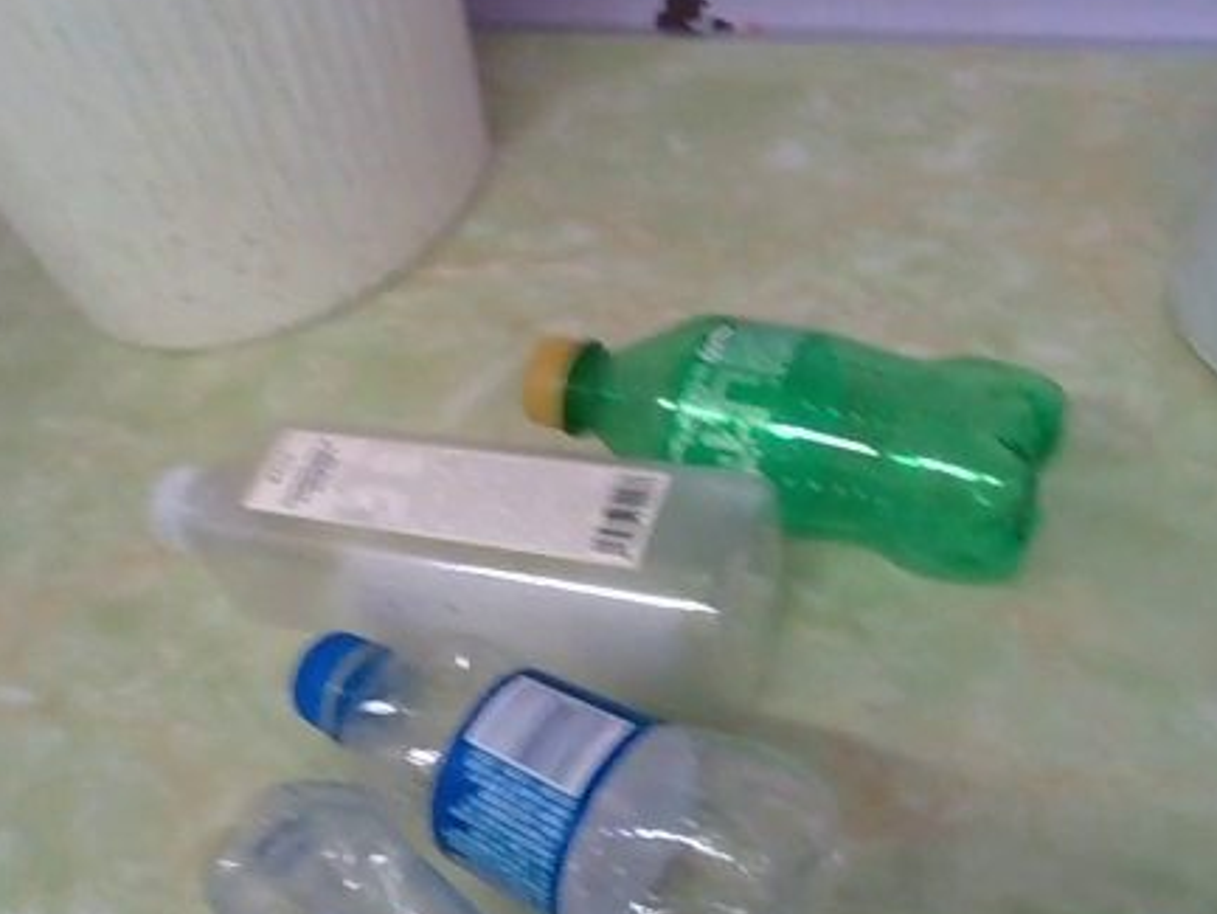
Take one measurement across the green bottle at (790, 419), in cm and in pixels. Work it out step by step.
True span ≈ 15.4 cm
Endpoints: (538, 350), (1034, 487)
Apparent span = √((1034 - 538)² + (487 - 350)²) = 515 px
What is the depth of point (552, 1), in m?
0.599
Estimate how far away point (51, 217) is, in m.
0.434
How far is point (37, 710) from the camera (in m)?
0.383
